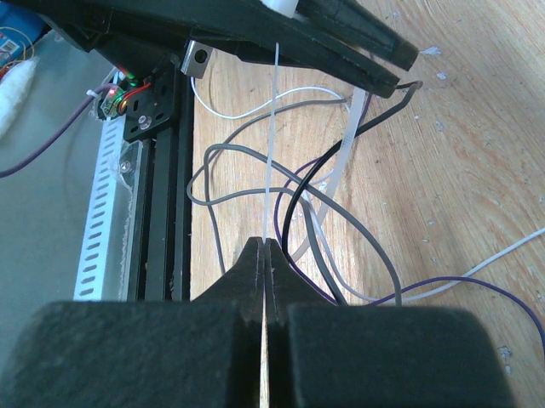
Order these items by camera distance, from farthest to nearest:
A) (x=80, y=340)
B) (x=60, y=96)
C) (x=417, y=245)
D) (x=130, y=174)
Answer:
(x=60, y=96)
(x=130, y=174)
(x=417, y=245)
(x=80, y=340)

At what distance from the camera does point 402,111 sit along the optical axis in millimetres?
225

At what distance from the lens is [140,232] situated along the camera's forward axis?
0.30 metres

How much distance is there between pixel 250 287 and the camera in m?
0.09

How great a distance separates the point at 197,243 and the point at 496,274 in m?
0.20

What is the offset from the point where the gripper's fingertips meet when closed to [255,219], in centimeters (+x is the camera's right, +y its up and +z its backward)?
(-0.9, 0.8, -9.9)

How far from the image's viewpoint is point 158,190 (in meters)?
0.31

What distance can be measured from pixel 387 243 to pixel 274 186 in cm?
9.3

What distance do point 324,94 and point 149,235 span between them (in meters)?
0.19

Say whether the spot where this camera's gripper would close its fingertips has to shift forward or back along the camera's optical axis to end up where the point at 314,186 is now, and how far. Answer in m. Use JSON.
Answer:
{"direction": "forward", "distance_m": 0.086}

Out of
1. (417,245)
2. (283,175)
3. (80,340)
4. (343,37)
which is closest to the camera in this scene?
(80,340)

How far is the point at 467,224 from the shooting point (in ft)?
0.59

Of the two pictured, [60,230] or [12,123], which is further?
[12,123]

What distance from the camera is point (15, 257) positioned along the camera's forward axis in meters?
0.39

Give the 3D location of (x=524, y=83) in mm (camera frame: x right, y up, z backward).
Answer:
(147, 72, -195)

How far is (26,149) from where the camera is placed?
49.2cm

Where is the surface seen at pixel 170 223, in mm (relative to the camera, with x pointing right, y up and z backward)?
(-90, -15, -289)

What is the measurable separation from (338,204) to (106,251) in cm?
22.3

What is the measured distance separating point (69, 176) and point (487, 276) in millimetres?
432

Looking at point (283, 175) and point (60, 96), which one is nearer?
point (283, 175)

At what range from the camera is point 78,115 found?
0.45 metres

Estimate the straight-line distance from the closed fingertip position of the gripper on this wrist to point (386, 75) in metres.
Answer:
0.09

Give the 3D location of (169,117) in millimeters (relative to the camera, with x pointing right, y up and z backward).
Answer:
(-104, 87, -328)

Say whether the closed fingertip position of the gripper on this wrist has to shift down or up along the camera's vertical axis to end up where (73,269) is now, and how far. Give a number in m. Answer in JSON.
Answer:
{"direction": "down", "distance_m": 0.045}

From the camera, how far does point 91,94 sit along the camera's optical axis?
43.8 cm

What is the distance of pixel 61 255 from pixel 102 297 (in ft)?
0.31

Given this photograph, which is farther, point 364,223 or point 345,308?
point 364,223
